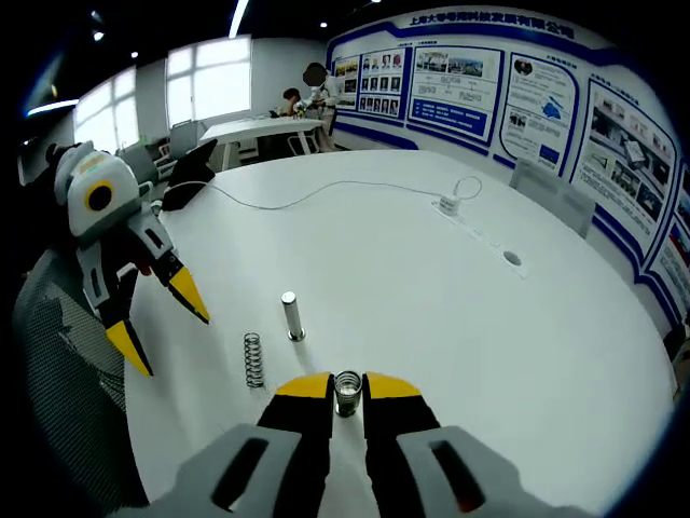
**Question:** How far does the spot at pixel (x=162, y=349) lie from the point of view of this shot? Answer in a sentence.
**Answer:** The spot at pixel (x=162, y=349) is at a depth of 17.3 centimetres.

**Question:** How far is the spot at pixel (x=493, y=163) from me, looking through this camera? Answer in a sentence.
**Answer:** From where the picture was taken, the spot at pixel (x=493, y=163) is about 169.8 centimetres away.

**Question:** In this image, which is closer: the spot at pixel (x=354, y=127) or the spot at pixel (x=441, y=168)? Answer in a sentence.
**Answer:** Weighing the spot at pixel (x=354, y=127) against the spot at pixel (x=441, y=168) for camera distance, the nearer is the spot at pixel (x=441, y=168).

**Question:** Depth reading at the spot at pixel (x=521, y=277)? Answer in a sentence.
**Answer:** The z-distance from the camera to the spot at pixel (x=521, y=277) is 30.1 centimetres.

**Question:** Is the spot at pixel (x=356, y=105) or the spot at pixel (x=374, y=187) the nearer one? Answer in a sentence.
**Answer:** Of the two, the spot at pixel (x=356, y=105) and the spot at pixel (x=374, y=187), the one nearest the camera is the spot at pixel (x=374, y=187).

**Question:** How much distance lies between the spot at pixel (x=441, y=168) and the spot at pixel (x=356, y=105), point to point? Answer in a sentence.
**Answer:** distance from the spot at pixel (x=441, y=168) to the spot at pixel (x=356, y=105) is roughly 336.7 centimetres

